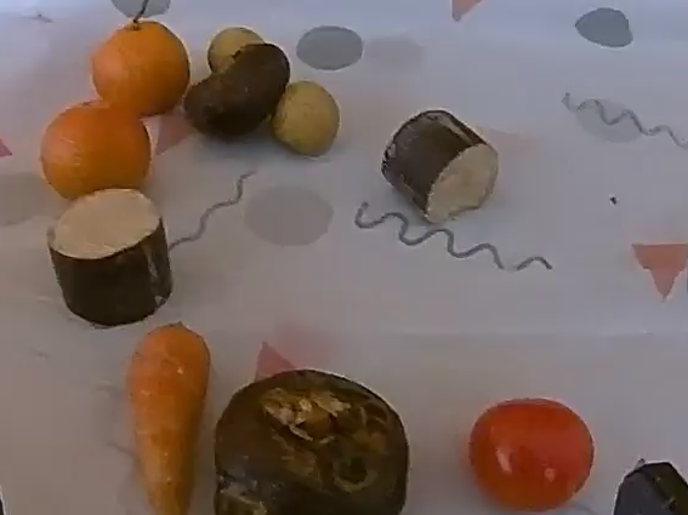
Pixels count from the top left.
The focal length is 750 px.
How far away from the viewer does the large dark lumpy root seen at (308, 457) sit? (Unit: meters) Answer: ~0.161 meters
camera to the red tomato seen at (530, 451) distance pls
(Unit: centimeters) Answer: ~16.8 centimeters
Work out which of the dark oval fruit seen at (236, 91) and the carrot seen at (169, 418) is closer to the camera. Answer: the carrot
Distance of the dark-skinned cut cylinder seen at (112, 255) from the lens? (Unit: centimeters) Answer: ~20.5 centimeters
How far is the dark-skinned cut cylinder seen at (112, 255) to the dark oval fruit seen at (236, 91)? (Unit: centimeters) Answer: ~9.3 centimeters
